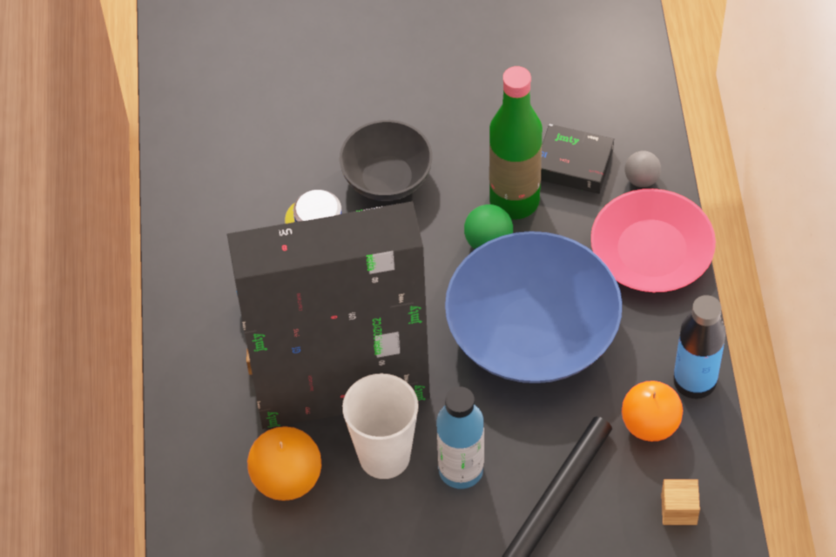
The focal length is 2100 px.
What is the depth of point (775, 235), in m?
3.24
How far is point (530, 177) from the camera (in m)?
2.40
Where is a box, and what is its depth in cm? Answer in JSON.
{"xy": [331, 308], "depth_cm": 214.3}
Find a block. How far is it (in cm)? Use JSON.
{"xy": [680, 502], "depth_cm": 221.9}
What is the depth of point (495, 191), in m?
2.44
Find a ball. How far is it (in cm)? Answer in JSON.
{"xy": [487, 224], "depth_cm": 239.8}
